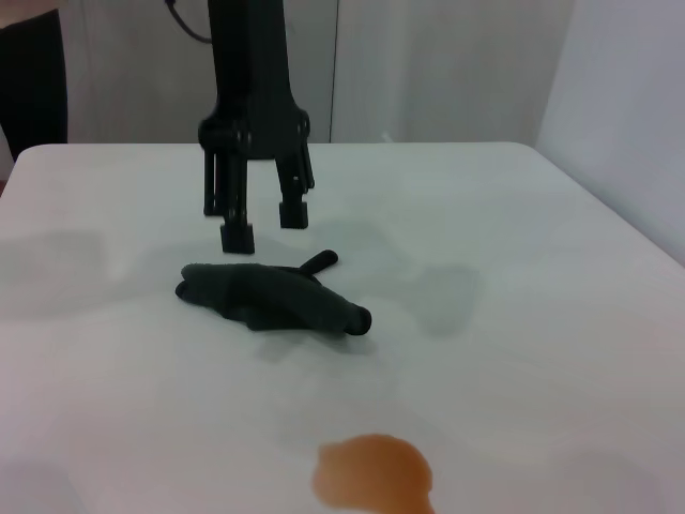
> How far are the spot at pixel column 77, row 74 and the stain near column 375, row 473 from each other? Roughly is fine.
Going straight from the spot at pixel column 77, row 74 to the stain near column 375, row 473 covers 129 cm.
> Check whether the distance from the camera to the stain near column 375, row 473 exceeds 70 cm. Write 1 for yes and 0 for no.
0
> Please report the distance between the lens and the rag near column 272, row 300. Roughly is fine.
The rag near column 272, row 300 has a depth from the camera of 44 cm.
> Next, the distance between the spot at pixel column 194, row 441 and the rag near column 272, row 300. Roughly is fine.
The distance separating the spot at pixel column 194, row 441 and the rag near column 272, row 300 is roughly 11 cm.
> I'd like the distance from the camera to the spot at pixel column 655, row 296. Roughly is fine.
The spot at pixel column 655, row 296 has a depth from the camera of 55 cm.
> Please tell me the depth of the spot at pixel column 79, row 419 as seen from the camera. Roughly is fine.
Along the camera's viewing axis, the spot at pixel column 79, row 419 is 37 cm out.
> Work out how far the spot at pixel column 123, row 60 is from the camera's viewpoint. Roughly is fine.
The distance from the camera to the spot at pixel column 123, row 60 is 137 cm.
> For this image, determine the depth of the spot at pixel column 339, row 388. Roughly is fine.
From the look of it, the spot at pixel column 339, row 388 is 41 cm from the camera.
